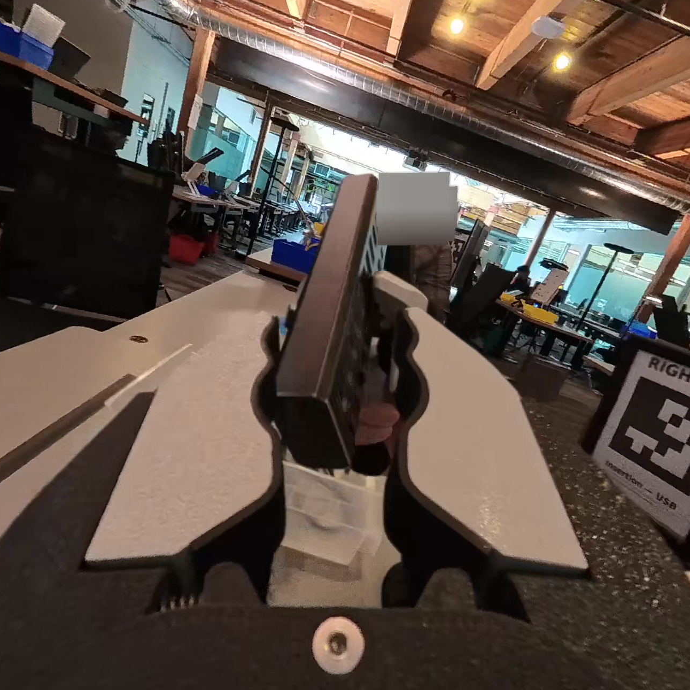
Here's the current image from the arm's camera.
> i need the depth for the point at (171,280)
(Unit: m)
3.93 m or so.
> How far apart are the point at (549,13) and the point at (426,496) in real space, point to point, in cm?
~464 cm
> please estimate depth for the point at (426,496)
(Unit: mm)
About 71 mm from the camera.
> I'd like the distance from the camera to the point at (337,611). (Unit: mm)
Estimated at 52 mm.
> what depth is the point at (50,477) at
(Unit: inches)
17 in or so.
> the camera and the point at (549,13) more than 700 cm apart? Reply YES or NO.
NO.
